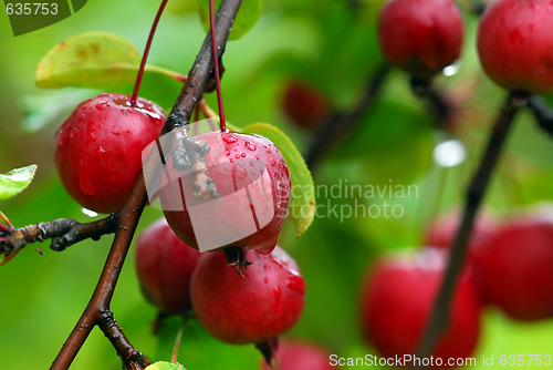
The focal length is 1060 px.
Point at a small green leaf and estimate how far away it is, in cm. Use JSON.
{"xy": [93, 63], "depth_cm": 21.7}
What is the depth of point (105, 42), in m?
0.216
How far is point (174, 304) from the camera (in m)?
0.217
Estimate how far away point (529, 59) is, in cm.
20.9
